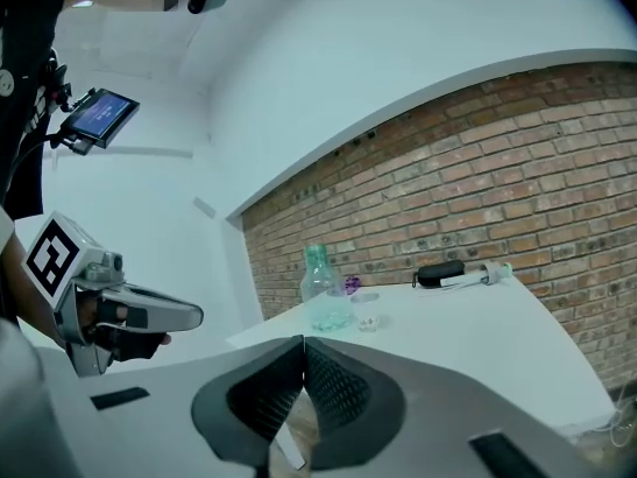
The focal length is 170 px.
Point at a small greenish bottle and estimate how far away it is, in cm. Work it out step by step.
Position in the image: (326, 302)
Edges: (301, 294), (344, 281)
Apparent span = √((344 - 301)² + (294 - 281)²) = 45 px
Real span ≈ 11.9 cm
Depth = focal length · real span / apparent span = 170 · 11.9 / 45 = 45.0 cm
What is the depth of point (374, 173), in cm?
70.4
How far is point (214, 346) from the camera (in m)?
1.329
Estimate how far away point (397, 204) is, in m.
0.660
